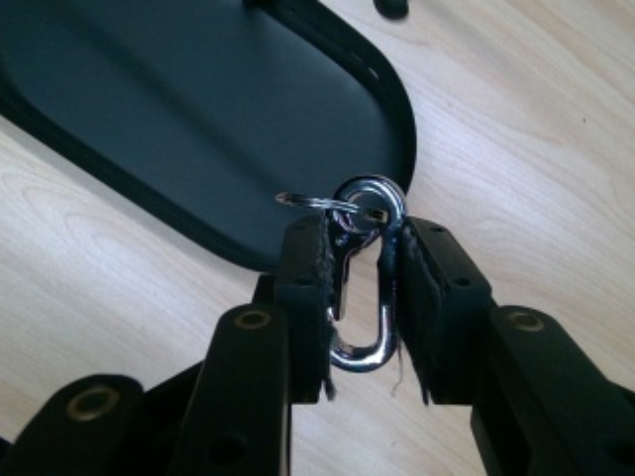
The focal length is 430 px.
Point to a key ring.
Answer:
(326, 205)

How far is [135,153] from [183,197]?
0.040m

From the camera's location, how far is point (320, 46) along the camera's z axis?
27.2 centimetres

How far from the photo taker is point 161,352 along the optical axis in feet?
0.910

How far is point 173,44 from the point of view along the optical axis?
269 mm

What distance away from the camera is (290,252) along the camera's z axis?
8.9 centimetres

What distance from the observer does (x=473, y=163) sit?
283 mm

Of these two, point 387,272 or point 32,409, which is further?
point 32,409

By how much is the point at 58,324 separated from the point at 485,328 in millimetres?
279

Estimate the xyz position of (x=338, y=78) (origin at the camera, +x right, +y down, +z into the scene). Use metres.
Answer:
(0.014, -0.102, 0.274)

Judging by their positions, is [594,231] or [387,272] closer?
[387,272]

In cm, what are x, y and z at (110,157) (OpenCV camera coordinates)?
(-12.8, -5.0, 27.0)

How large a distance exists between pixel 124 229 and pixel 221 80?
0.366 ft

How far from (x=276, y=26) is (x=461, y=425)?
0.947ft

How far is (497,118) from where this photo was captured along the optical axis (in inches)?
11.12

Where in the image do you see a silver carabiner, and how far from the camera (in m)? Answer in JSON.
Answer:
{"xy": [366, 298], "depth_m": 0.282}

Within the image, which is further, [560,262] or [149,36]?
[560,262]

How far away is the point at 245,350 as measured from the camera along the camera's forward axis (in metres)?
0.066

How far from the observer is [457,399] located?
8.0cm
